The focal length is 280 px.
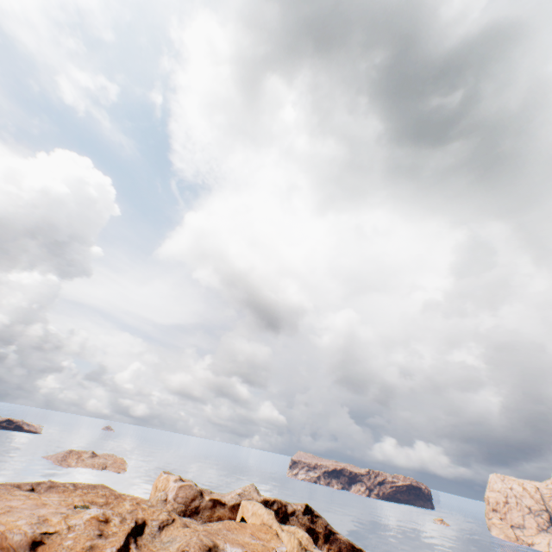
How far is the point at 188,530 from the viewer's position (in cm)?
3494

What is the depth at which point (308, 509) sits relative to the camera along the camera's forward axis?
223 feet

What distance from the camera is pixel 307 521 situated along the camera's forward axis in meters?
65.6

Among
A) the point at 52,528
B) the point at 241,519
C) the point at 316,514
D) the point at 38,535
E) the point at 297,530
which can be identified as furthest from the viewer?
the point at 316,514

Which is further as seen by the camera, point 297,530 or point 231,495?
point 231,495

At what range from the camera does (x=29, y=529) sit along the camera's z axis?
27.2 m

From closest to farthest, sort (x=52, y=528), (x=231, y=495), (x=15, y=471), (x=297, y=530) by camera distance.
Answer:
(x=52, y=528)
(x=297, y=530)
(x=231, y=495)
(x=15, y=471)

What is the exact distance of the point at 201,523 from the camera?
50156mm

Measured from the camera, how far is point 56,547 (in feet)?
87.2

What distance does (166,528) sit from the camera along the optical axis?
117 feet

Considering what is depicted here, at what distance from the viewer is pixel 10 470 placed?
79.6 metres

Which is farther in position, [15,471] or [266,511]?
[15,471]

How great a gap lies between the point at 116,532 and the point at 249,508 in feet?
111

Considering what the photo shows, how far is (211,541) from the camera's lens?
3053 cm

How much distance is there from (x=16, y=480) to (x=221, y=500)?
5865cm

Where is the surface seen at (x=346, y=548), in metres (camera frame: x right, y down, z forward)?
(16.83, 65.13, 66.06)

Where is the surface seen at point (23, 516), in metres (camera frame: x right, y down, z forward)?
(-27.05, 25.76, 29.59)

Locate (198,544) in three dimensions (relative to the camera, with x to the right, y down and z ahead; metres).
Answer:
(-8.00, 27.83, 28.59)

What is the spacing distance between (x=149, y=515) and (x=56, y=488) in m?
24.0

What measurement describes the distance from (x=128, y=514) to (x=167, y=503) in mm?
25041

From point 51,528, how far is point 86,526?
10.7 ft

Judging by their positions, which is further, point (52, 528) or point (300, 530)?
point (300, 530)

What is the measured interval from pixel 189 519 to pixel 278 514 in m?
26.8
